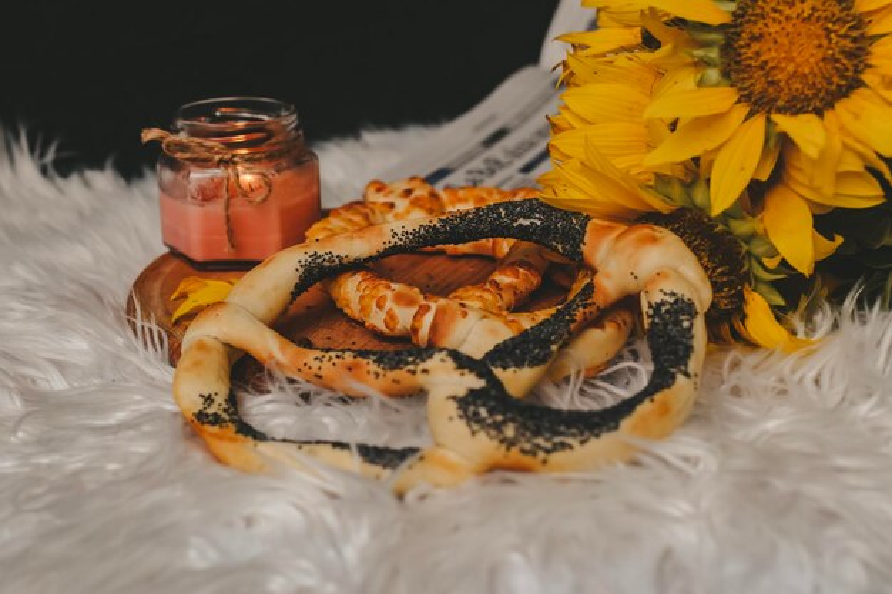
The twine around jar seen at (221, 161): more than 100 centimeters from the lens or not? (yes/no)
No
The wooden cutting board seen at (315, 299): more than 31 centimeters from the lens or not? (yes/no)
Yes
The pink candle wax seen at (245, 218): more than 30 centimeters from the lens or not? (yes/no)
Yes
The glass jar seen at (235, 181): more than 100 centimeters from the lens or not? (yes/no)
No
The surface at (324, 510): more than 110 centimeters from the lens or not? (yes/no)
No
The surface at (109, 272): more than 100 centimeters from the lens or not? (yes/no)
No
